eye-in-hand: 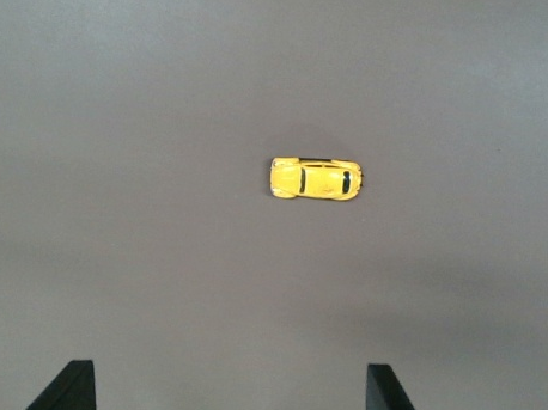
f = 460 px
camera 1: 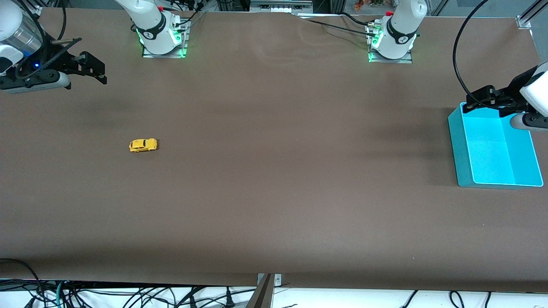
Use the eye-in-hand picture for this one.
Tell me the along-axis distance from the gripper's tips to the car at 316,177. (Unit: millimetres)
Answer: 368 millimetres.
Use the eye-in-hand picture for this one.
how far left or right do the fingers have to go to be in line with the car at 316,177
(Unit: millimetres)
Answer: Right by 72 millimetres.
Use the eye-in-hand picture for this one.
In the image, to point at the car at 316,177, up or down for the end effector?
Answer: Up.
